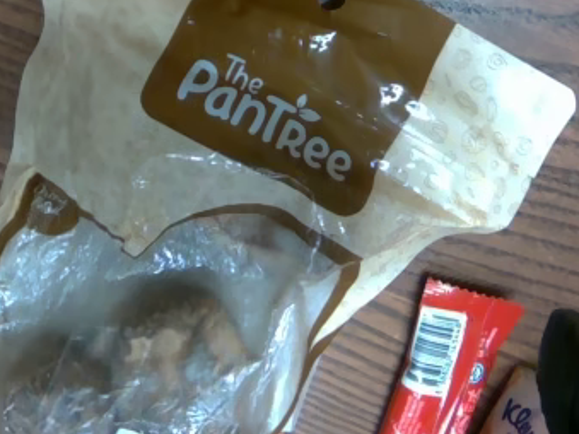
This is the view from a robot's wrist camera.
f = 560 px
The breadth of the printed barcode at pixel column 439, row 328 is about 1.5 cm.
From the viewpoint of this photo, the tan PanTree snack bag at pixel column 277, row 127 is 15.4 cm away.
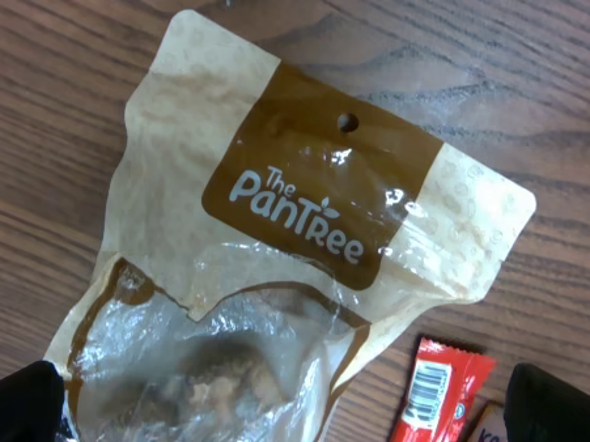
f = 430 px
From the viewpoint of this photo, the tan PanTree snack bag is 15.4 cm away.
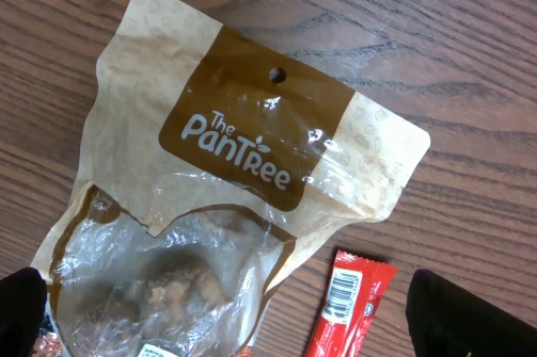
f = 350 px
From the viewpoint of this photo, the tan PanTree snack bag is 15.4 cm away.
